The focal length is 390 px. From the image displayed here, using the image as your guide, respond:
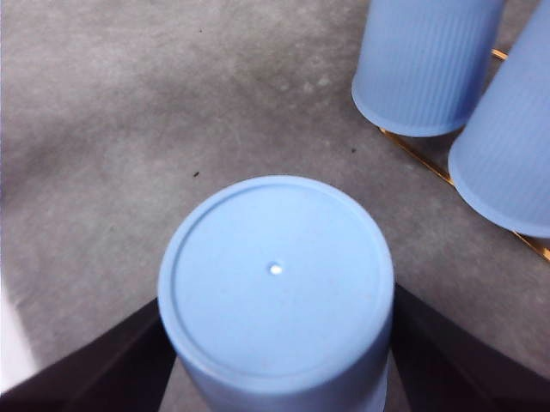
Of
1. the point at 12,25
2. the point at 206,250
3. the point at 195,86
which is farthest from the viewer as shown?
the point at 12,25

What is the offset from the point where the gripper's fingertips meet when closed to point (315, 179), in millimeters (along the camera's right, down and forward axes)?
(24, -48, 159)

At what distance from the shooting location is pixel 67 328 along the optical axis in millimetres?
246

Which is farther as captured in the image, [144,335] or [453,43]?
[453,43]

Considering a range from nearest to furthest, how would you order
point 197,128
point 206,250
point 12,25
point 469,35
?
point 206,250 < point 469,35 < point 197,128 < point 12,25

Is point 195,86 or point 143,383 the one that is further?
point 195,86

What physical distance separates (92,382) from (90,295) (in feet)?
0.675

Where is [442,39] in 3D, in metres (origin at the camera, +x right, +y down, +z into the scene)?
(0.079, -0.082, 0.192)

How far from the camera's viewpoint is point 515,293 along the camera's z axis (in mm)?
224

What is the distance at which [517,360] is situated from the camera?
20.5cm

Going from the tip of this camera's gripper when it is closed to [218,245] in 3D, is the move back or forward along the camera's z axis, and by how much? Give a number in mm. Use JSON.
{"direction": "back", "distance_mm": 26}

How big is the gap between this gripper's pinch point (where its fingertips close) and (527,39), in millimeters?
142

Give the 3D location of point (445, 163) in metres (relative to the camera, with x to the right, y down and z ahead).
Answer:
(0.116, -0.029, 0.276)

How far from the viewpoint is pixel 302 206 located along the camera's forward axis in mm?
102

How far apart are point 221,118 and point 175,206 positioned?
0.090 meters

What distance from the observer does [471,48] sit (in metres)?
0.196

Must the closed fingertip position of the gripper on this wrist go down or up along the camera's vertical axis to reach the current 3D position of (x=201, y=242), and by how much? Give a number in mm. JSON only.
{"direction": "up", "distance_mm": 20}

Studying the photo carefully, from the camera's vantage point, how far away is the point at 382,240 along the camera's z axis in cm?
9.4

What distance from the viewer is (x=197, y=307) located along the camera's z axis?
3.47 inches

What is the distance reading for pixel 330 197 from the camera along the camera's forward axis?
102 millimetres

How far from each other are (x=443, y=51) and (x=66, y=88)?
33.9 cm

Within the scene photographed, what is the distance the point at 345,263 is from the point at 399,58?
6.24 inches

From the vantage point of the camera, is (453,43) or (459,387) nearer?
(459,387)

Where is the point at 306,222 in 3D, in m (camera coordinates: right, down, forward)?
(0.006, 0.005, 0.098)

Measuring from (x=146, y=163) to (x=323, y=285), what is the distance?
0.846 ft

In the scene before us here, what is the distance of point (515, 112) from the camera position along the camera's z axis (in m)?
0.167

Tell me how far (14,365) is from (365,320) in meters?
0.251
